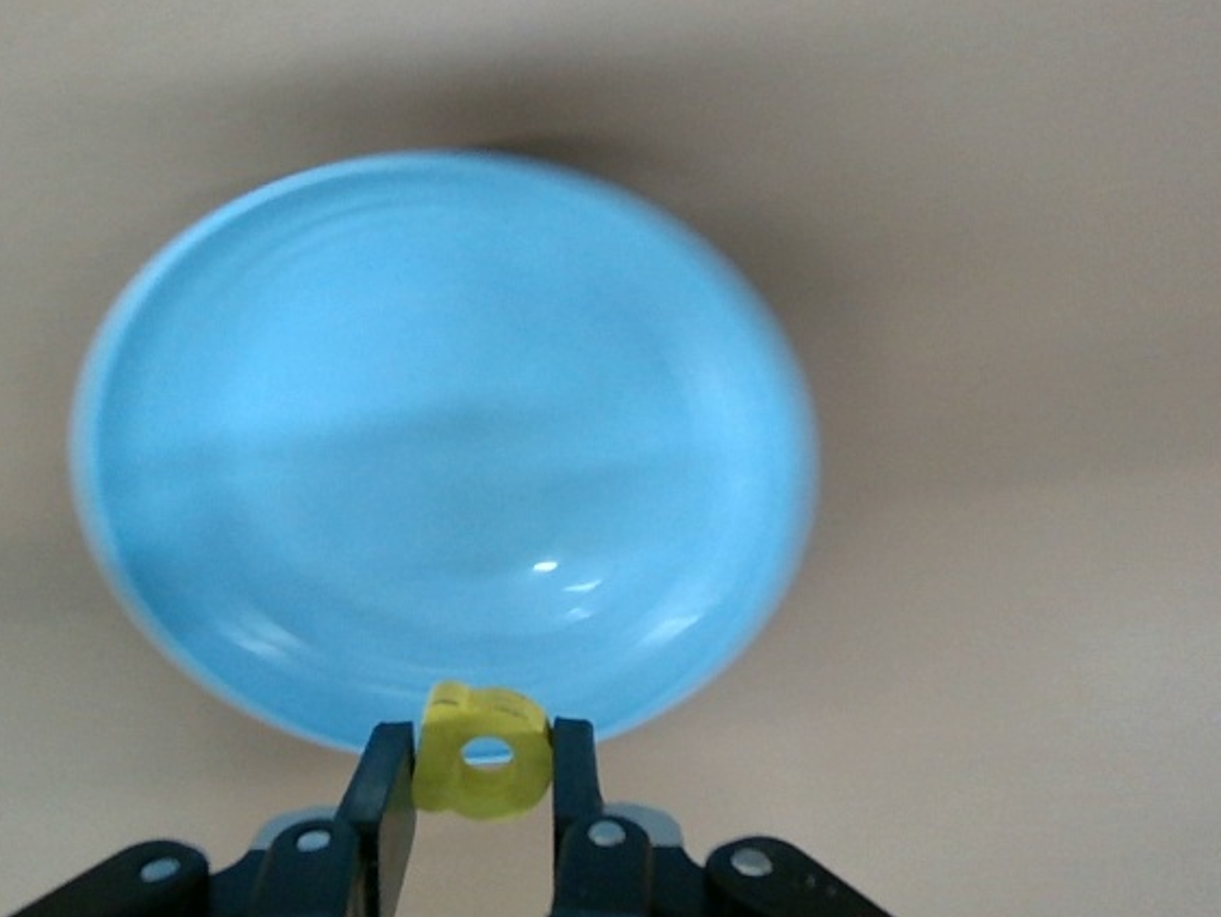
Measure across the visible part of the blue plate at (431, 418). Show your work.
Actual size: about 21.0 cm
Opposite edges: (72, 467), (814, 428)
Size in pixels = sqrt((814 - 72)^2 + (467 - 428)^2) = 743 px
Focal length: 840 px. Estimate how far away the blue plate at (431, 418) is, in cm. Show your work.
Depth = focal length * actual size / size in pixels = 840 * 21.0 / 743 = 23.7 cm
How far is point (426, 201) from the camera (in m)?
0.208
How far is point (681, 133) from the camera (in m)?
0.210
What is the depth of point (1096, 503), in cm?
27.2
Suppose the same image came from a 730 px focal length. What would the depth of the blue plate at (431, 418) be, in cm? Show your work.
Depth = focal length * actual size / size in pixels = 730 * 21.0 / 743 = 20.6 cm
